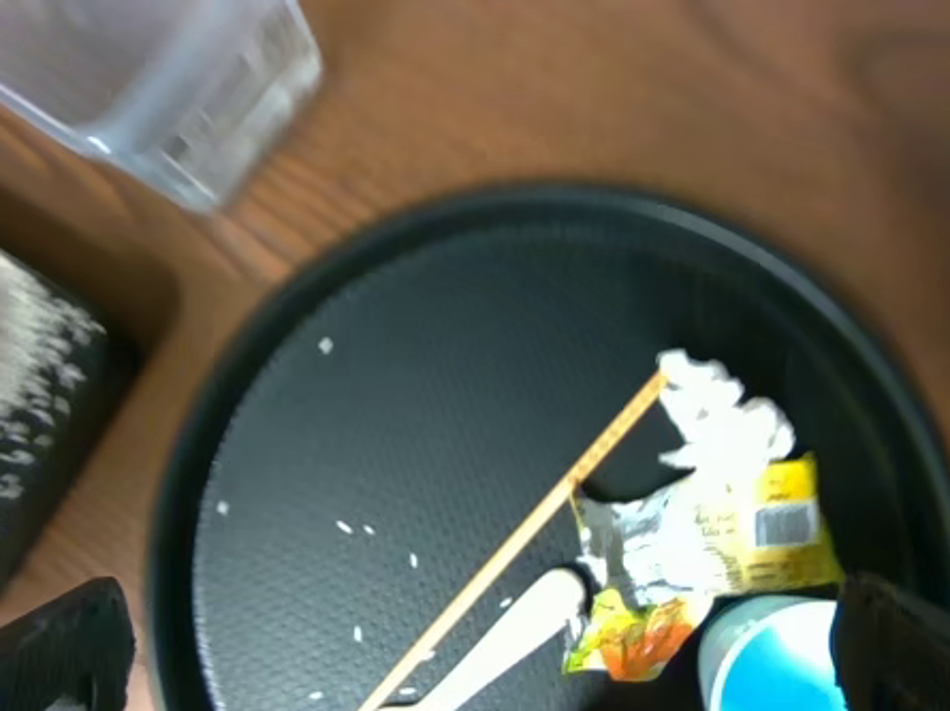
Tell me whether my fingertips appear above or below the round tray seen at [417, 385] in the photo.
below
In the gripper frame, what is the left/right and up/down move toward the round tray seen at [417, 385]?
3.2 centimeters left; 7.1 centimeters down
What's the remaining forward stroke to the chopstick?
22.0 centimeters
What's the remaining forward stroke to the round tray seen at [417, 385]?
23.5 centimeters
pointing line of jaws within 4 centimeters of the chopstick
no
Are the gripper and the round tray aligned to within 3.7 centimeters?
no
